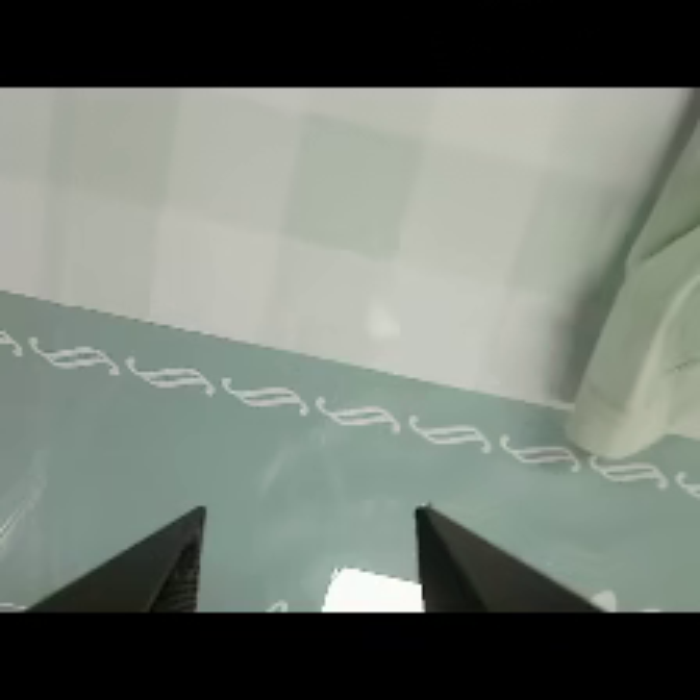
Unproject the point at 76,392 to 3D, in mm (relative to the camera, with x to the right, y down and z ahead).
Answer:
(-87, 1, 275)

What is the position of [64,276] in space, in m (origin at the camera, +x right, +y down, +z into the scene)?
(-0.086, -0.041, 0.259)

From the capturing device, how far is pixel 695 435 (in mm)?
276

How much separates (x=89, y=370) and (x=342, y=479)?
4.21 inches

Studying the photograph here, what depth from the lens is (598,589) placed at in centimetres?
30.2

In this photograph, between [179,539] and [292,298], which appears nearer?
[179,539]

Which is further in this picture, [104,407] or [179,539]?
[104,407]

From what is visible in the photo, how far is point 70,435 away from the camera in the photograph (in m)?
0.28

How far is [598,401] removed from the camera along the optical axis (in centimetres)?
27.0

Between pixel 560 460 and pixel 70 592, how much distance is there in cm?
20.4

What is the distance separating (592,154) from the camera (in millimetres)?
239

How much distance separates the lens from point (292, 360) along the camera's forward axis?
26.9 cm

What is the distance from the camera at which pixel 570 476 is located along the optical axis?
0.929 feet

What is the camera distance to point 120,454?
0.28 m

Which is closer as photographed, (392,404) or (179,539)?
(179,539)

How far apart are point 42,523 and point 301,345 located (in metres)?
0.13

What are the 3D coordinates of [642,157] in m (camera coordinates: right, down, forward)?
(0.113, -0.077, 0.240)

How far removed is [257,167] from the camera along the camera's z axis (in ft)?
0.80

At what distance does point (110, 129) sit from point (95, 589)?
6.37 inches

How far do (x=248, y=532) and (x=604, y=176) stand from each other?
0.19 metres

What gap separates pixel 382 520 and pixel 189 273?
0.12m
